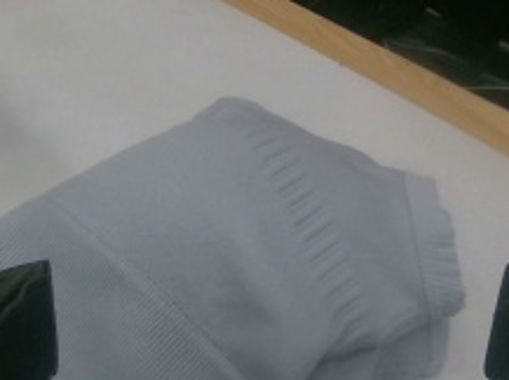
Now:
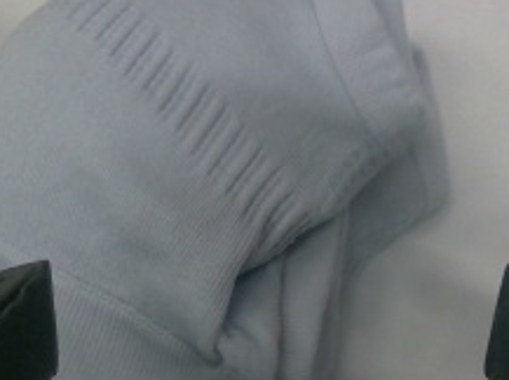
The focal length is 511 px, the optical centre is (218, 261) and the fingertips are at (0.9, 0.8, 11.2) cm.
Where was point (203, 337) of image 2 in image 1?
out of view
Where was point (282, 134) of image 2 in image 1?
[369, 275]
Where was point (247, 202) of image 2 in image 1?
[338, 310]
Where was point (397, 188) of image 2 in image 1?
[412, 348]
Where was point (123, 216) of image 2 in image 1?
[252, 284]
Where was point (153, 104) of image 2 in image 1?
[293, 219]
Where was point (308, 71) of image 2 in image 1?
[398, 243]
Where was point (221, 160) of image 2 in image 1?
[327, 274]
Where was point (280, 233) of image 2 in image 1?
[351, 340]
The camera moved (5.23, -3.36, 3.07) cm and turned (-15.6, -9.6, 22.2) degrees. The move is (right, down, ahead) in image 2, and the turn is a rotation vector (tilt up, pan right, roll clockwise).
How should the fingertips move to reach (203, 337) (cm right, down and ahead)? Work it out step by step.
In image 1: out of view, so can't triangulate
Depth by eye ~ 11.6 cm
Right of the camera = (x - centre x) * depth / focal length = (203 - 218) * 11.6 / 511 = -0.3 cm
Down from the camera = (y - centre y) * depth / focal length = (337 - 261) * 11.6 / 511 = 1.7 cm
Offset = (right, down, depth) - fingertips = (-0.3, 1.7, 11.6) - (0.9, 0.8, 11.2) = (-1.2, 0.9, 0.4) cm
Would the fingertips close on that exact spot? yes
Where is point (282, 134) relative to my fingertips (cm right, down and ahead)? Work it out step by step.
In image 1: (369, 275)
Lens distortion: small
With the camera's turn undone = (369, 275) rotated by (15.6, 9.6, -22.2) degrees = (441, 49)
Shift in x = 441 - 282 = 159 px
Pixels from centre = 441 - 218 = 223 px
Depth = (focal length * move right - pixels from centre * move ahead) / shift = (511 * 5.23 - 223 * 3.07) / 159 = (2672.53 - 684.61) / 159 = 1987.92 / 159 = 12.5 cm
Right of the camera = (x - centre x) * depth / focal length = (282 - 218) * 12.5 / 511 = 1.6 cm
Down from the camera = (y - centre y) * depth / focal length = (134 - 261) * 12.5 / 511 = -3.1 cm
Offset = (right, down, depth) - fingertips = (1.6, -3.1, 12.5) - (0.9, 0.8, 11.2) = (0.7, -3.9, 1.3) cm
Would the fingertips close on that exact spot? no
